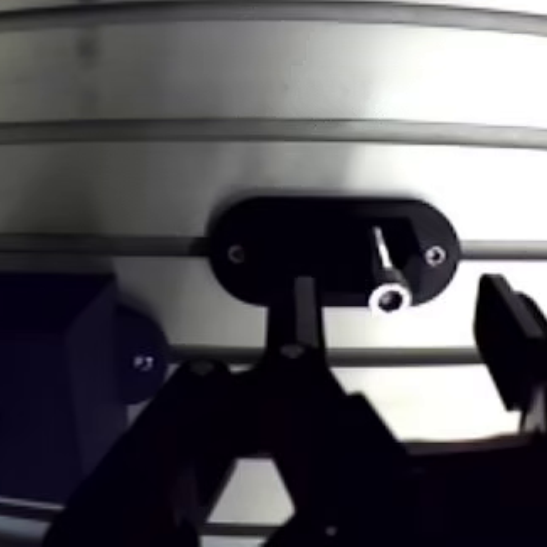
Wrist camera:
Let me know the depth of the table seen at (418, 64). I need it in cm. 25.7
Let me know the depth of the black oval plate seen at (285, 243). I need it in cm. 25.7
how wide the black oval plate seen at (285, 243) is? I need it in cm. 4.7
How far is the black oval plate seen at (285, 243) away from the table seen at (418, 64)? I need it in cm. 9.2
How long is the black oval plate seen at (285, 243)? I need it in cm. 10.6
